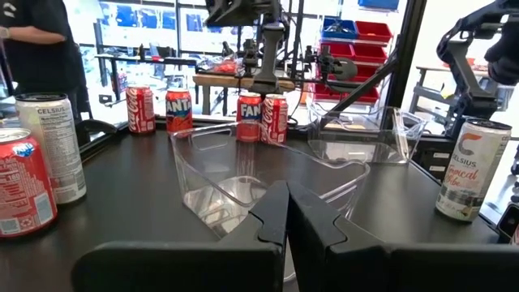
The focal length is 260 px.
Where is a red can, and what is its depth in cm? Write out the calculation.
Location: (27, 205)
Edges: (28, 130), (28, 233)
Apparent size = 233 - 130 = 103 px
Real size ~ 12.6 cm
Depth = focal length * real size / apparent size = 260 * 12.6 / 103 = 31.8 cm
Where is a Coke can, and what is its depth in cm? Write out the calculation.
Location: (274, 117)
Edges: (273, 142), (275, 94)
Apparent size = sqrt((275 - 273)**2 + (142 - 94)**2) = 48 px
Real size ~ 12.2 cm
Depth = focal length * real size / apparent size = 260 * 12.2 / 48 = 66.1 cm
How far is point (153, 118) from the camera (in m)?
0.720
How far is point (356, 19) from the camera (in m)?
3.490
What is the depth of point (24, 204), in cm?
30.8
